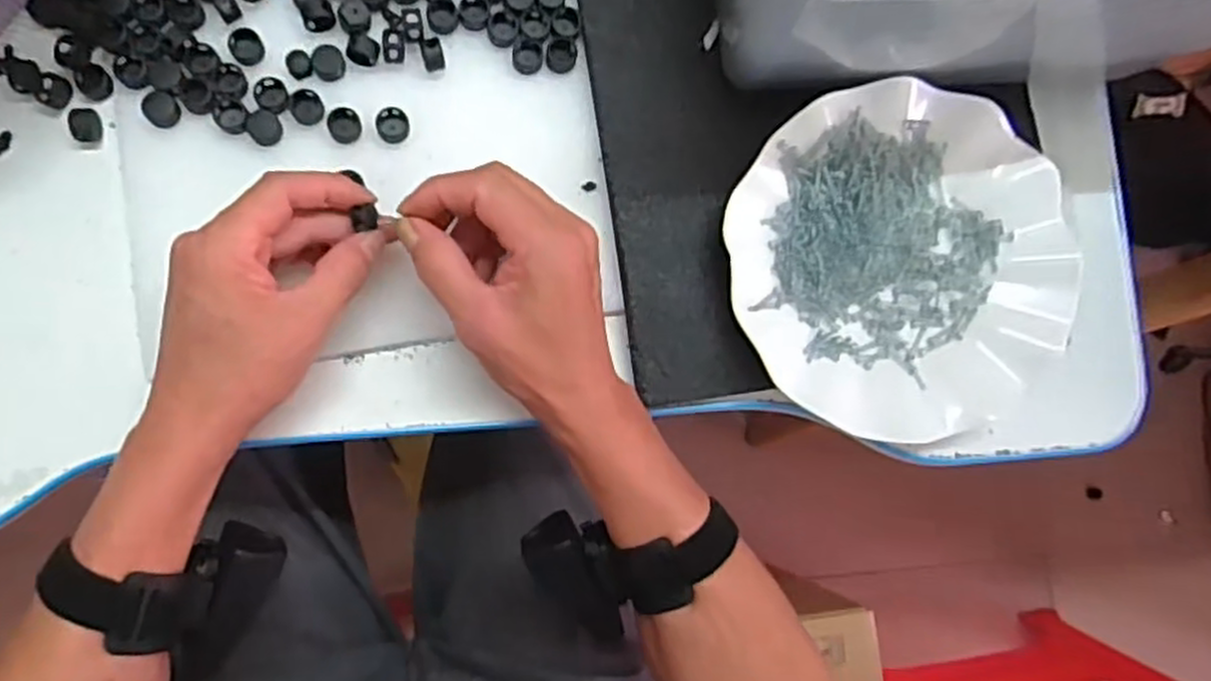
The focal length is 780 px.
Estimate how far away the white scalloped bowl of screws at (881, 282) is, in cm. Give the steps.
Endpoints: (901, 77), (901, 445)
True size: about 19.5 cm
Size in the image = 445 - 77 = 368 px
Depth = focal length * true size / size in the image = 780 * 19.5 / 368 = 41.3 cm
